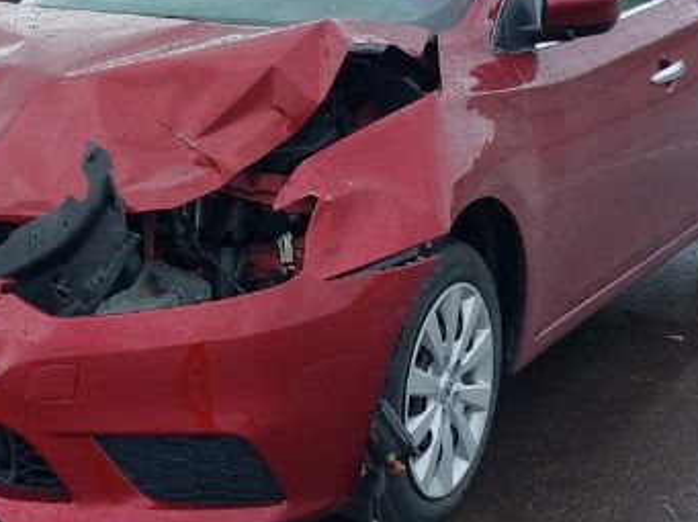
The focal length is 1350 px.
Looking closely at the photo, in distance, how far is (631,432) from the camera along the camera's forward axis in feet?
13.4

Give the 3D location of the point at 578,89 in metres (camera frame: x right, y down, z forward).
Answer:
(0.64, -0.49, 3.89)

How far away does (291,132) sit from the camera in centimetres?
304

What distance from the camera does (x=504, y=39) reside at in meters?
3.68

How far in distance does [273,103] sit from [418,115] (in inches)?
13.7

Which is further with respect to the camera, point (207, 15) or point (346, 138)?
point (207, 15)

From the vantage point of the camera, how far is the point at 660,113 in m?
4.42

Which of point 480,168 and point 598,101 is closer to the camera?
point 480,168

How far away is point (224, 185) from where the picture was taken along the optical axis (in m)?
2.95

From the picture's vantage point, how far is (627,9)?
4369mm

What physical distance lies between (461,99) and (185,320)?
992mm

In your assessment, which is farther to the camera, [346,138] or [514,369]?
[514,369]

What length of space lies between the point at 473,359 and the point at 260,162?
0.78 m

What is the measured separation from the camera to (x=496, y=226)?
3.58 meters

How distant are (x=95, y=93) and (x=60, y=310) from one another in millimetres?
603

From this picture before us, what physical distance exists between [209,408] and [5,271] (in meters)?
0.52

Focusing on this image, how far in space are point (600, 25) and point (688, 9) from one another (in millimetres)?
1178

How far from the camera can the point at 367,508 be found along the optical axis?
310 centimetres

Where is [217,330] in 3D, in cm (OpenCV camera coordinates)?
(-27, 14, 278)

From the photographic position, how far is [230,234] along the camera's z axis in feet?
9.94

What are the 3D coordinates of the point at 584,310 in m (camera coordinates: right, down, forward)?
(0.69, 0.14, 4.16)
